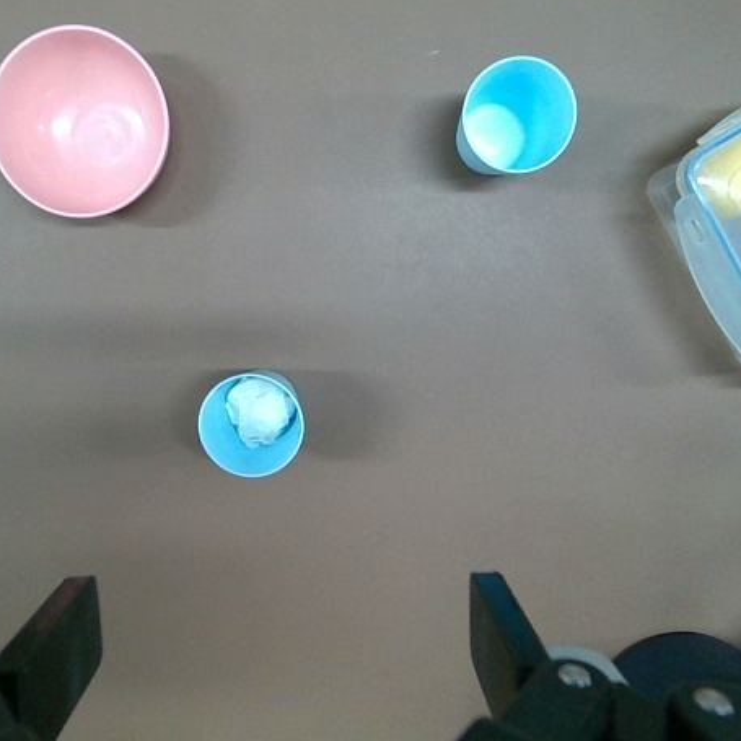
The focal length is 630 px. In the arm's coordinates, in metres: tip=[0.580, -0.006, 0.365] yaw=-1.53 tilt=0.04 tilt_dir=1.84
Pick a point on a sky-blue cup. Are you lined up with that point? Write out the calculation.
Sky-blue cup: at (517, 121)
Where the gripper would land: (330, 368)
Gap right in the picture ≈ 0.149 m
Gap up in the picture ≈ 0.195 m
Picture right, in the arm's axes = (cos(yaw), sin(yaw)) = (cos(-1.53), sin(-1.53)) = (0.041, -0.999)
Picture up, in the arm's axes = (-sin(yaw), cos(yaw)) = (0.999, 0.041)
Move = gap right × picture right + gap up × picture up = 0.149 × (0.041, -0.999) + 0.195 × (0.999, 0.041) = (0.201, -0.141) m
Target = tip + move = (0.580, -0.006) + (0.201, -0.141) = (0.781, -0.147) m
Length of the move = √(0.201² + (-0.141)²) = 0.246 m
Lined up (within 0.02 m)? 0.246 ≥ 0.02, so no
